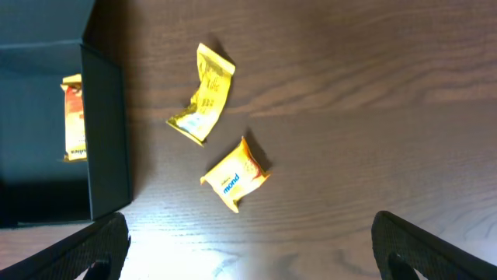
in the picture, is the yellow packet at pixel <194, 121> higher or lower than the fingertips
higher
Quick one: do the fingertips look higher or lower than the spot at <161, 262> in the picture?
higher
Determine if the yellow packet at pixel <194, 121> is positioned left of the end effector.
yes
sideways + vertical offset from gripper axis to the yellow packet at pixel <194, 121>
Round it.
left 6 centimeters; down 3 centimeters
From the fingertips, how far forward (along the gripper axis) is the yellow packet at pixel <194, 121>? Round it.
20 centimeters
